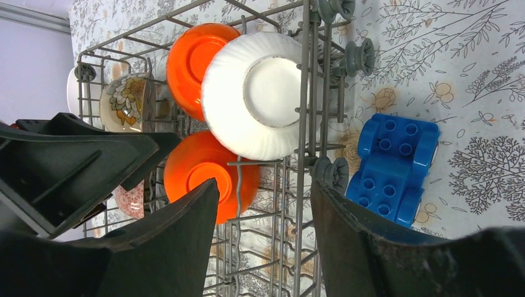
- Would you say the blue block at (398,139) is less than 9.6 in from the gripper's fingertips?
- Yes.
- I need the approach-axis distance from the fingertips to the orange bowl at (195,47). Roughly is fine.
- 6 in.
- distance from camera to the white bowl at (250,100)? Roughly is fine.
- 8 in.
